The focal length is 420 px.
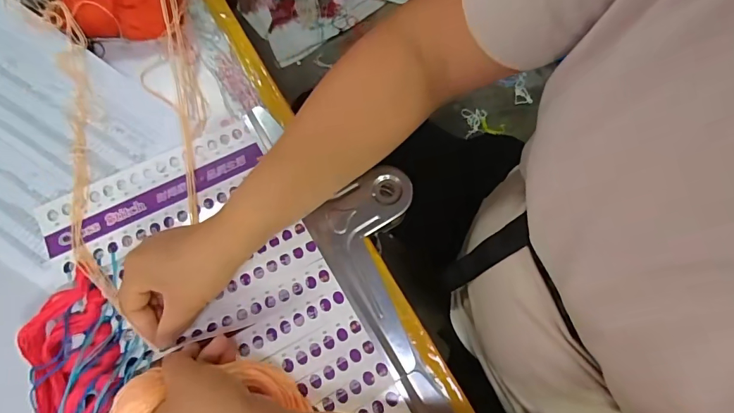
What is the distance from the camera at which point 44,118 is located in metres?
0.43

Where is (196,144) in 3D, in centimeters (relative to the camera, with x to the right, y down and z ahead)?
(-17.5, -6.4, 42.9)

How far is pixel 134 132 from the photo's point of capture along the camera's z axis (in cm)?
43.1

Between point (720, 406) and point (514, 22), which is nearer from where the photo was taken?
point (720, 406)

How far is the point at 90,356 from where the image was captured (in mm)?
345

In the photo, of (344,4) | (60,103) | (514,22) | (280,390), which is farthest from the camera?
(344,4)

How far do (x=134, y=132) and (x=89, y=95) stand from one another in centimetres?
6.3

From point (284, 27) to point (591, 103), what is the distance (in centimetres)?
107.1

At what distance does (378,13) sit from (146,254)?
1.07m

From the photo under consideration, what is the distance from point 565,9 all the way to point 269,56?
3.257 feet

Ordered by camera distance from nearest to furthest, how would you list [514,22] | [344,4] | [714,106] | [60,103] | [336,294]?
[714,106] < [514,22] < [336,294] < [60,103] < [344,4]

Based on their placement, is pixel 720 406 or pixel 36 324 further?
pixel 36 324

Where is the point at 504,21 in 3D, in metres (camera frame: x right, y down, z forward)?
(0.094, -0.126, 0.285)

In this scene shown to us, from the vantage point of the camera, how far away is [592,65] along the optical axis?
0.817 ft

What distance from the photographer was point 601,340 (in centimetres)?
27.5

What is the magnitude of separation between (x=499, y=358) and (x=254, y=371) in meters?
0.21

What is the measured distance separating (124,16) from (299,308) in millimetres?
351

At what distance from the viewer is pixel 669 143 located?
20.3cm

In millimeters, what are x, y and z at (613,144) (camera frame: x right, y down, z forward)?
(137, -34, 233)

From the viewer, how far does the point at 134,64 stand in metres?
0.45

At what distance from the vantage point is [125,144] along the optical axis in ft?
1.40

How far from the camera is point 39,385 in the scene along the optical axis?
1.127ft

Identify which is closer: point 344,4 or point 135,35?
point 135,35
